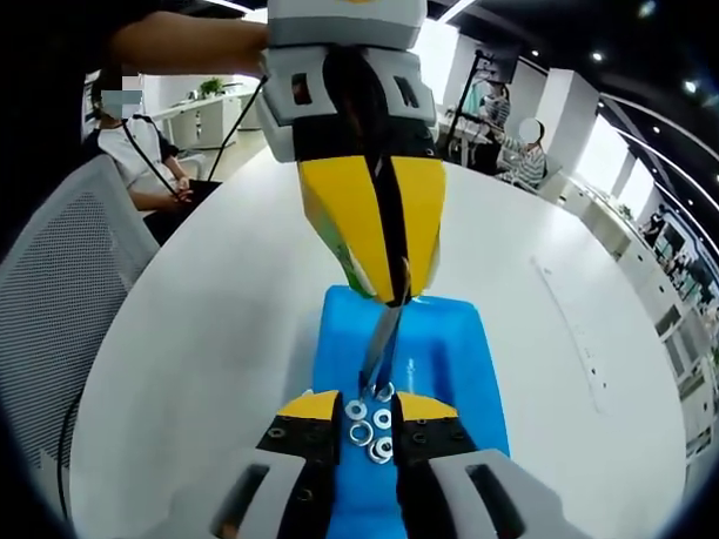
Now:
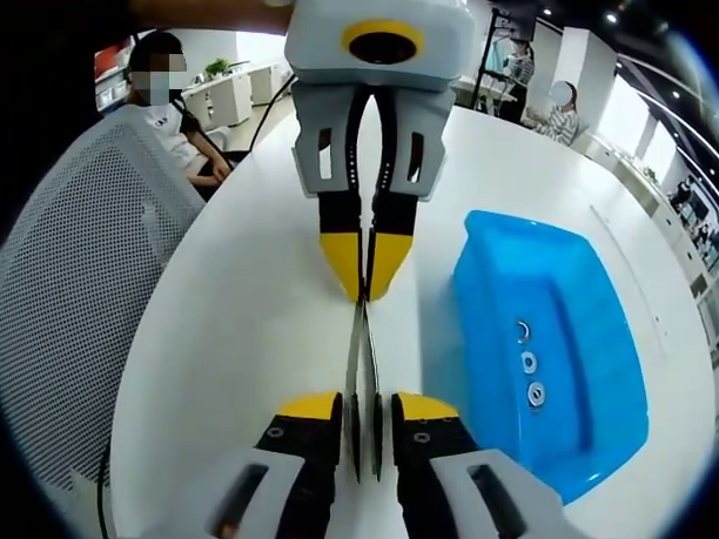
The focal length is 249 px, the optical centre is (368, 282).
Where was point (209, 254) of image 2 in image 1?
[155, 296]
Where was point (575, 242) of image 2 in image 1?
[459, 310]
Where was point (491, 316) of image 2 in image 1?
[323, 379]
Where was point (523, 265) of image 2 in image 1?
[401, 330]
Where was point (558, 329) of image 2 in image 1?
[434, 390]
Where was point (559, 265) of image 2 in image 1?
[445, 330]
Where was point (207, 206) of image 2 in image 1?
[160, 251]
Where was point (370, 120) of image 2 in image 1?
hidden
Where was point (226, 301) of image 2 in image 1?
[161, 337]
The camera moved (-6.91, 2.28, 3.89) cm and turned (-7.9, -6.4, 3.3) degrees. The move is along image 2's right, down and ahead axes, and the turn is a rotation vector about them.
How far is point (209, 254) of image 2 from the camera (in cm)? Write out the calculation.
Match in image 1: (155, 296)
Lens distortion: too large to triangulate
Depth ≈ 17.6 cm
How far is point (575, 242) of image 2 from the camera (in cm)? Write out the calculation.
Match in image 1: (459, 310)
Lens distortion: too large to triangulate
Depth ≈ 14.8 cm
